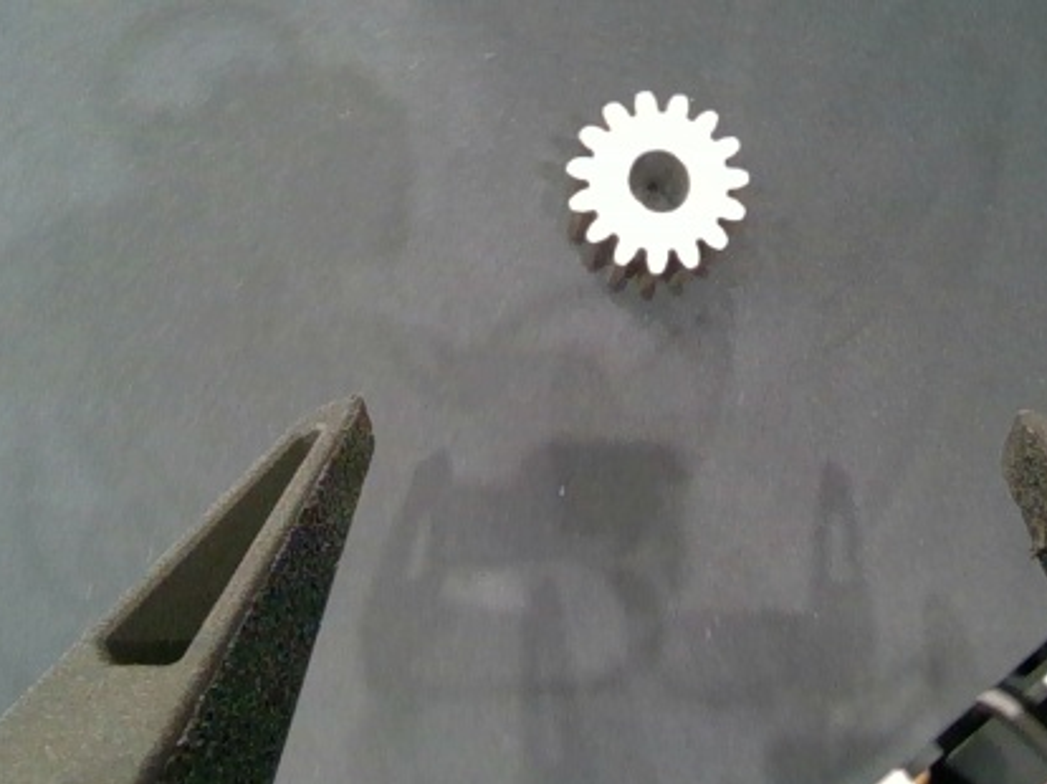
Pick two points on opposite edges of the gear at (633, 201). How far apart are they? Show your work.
Real size ≈ 3.9 cm
Edge pixels: (586, 238), (713, 139)
Apparent size = √((713 − 586)² + (238 − 139)²) = 161 px
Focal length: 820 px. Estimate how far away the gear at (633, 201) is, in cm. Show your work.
Depth = focal length × real size ÷ apparent size = 820 × 3.9 ÷ 161 = 19.9 cm
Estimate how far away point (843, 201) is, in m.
0.221
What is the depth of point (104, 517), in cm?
19.9
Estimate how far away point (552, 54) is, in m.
0.212
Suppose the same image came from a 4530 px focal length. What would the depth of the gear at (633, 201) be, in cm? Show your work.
Depth = focal length × real size ÷ apparent size = 4530 × 3.9 ÷ 161 = 109.7 cm
